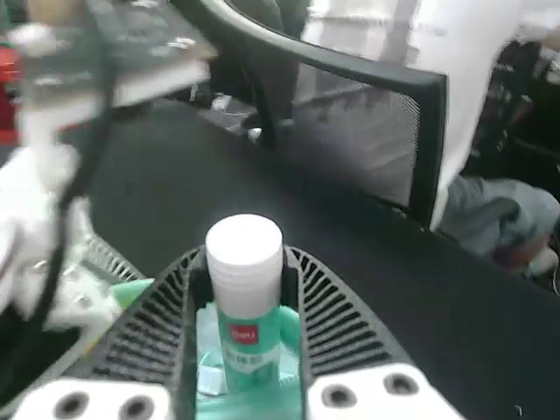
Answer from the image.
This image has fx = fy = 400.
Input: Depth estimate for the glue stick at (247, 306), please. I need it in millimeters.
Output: 120 mm
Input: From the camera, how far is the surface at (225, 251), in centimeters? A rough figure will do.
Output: 11 cm
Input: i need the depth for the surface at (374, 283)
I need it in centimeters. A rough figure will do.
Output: 42 cm
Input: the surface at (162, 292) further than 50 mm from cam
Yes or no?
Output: yes
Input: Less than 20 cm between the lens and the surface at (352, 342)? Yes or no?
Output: yes
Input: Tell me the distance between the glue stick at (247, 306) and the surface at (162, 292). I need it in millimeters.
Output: 27 mm
